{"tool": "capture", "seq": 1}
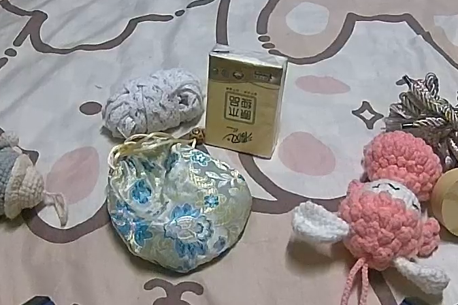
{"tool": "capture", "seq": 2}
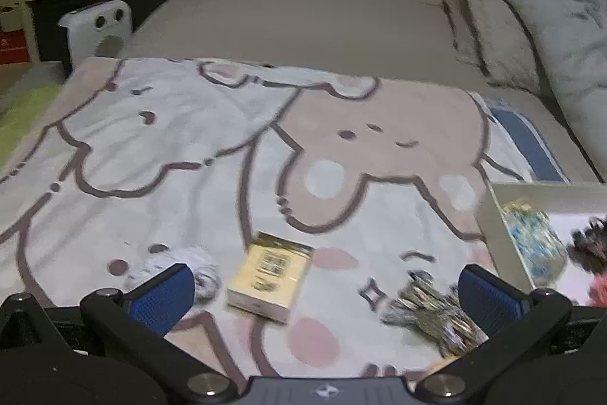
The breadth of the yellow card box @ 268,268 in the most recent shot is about 5.2 centimeters.
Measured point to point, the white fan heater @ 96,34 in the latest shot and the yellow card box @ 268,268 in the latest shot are 96.1 centimeters apart.
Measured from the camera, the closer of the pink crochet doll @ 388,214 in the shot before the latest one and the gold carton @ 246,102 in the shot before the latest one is the pink crochet doll.
